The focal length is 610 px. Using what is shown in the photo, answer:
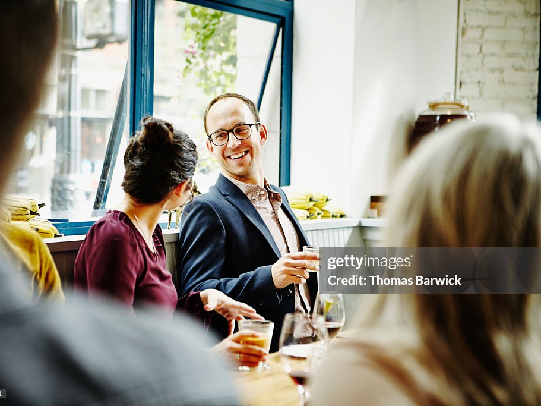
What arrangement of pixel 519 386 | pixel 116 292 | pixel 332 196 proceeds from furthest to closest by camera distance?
pixel 332 196 → pixel 116 292 → pixel 519 386

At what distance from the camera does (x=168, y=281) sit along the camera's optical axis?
82.7 inches

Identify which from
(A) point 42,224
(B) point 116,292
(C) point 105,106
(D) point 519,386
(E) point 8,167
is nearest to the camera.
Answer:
(E) point 8,167

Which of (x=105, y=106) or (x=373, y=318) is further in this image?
(x=105, y=106)

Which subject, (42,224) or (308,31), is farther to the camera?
(308,31)

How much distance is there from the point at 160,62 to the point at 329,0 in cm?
123

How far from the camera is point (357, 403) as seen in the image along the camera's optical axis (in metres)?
0.73

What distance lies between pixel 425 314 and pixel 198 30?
2.89 metres

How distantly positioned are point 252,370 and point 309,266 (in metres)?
0.66

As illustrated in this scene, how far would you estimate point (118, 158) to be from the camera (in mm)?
3008

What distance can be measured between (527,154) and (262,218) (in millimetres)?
1758

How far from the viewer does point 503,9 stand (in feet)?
14.5

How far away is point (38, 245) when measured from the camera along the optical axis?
1843 millimetres

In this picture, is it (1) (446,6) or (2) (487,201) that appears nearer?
(2) (487,201)

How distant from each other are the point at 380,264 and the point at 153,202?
41.1 inches

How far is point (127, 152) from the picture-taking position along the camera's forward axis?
200 cm

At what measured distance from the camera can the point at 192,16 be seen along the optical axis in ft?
11.0

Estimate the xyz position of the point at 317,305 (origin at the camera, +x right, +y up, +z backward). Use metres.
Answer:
(0.11, -0.24, -1.44)

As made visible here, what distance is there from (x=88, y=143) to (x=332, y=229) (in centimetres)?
143

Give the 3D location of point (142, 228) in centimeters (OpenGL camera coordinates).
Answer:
(-42, -8, -201)

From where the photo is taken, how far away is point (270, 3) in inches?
147

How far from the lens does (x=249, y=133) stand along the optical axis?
2.63m

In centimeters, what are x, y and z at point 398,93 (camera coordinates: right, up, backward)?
(85, 73, -407)
